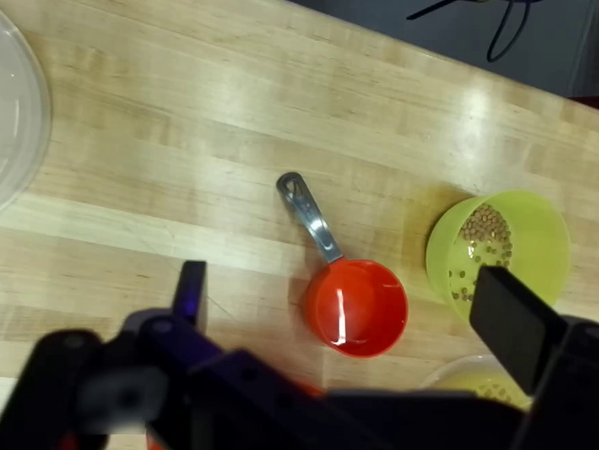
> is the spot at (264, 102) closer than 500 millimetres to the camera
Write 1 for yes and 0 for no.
1
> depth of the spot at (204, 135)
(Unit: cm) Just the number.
36.2
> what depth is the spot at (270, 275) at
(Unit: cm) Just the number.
39.4
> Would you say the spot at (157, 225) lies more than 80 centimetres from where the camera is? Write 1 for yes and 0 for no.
0
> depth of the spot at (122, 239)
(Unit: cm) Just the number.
34.9
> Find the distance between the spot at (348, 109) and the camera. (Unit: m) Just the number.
0.402
